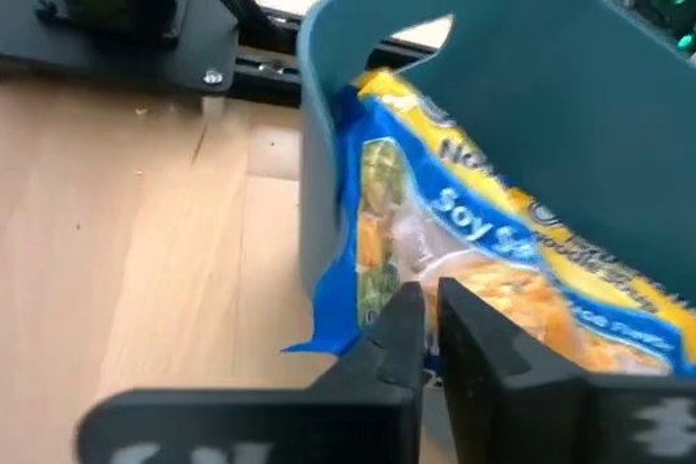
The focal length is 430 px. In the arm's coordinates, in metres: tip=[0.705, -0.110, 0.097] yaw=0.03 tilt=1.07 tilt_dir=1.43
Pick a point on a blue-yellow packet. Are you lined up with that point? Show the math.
Blue-yellow packet: at (489, 263)
Where the gripper would land if lowered straight down: (341, 414)
Gap right in the picture: about 0.022 m
Gap up in the picture: about 0.019 m
Picture right, in the arm's axes = (cos(yaw), sin(yaw)) = (cos(0.03), sin(0.03)) = (1.000, 0.030)
Picture up, in the arm's axes = (-sin(yaw), cos(yaw)) = (-0.030, 1.000)
Move = gap right * picture right + gap up * picture up = 0.022 * (1.000, 0.030) + 0.019 * (-0.030, 1.000) = (0.021, 0.020) m
Target = tip + move = (0.705, -0.110) + (0.021, 0.020) = (0.726, -0.090) m
Length of the move = sqrt(0.021^2 + 0.020^2) = 0.029 m
Lined up (within 0.02 m)? 0.029 >= 0.02, so no
